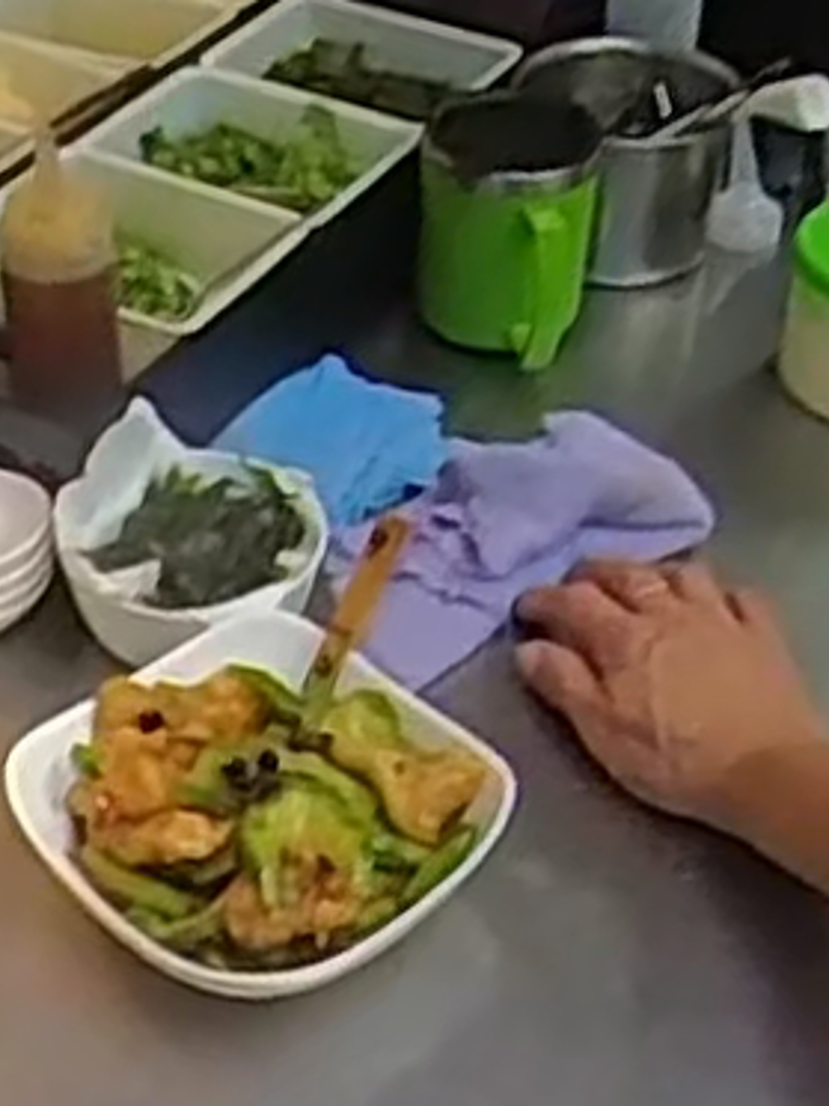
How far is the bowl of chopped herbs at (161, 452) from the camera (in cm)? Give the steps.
Edges: (52, 529), (328, 529)
Physical size ≈ 11.2 cm
Size in pixels = 328 - 52 = 276 px
Focal length ≈ 1990 px
Distance = focal length · physical size / size in pixels = 1990 · 11.2 / 276 = 80.8 cm
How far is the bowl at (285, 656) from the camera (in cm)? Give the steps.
Edges: (112, 938), (399, 684)
Physical size ≈ 13.6 cm
Size in pixels = √((399 - 112)² + (938 - 684)²) = 383 px
Distance = focal length · physical size / size in pixels = 1990 · 13.6 / 383 = 70.7 cm
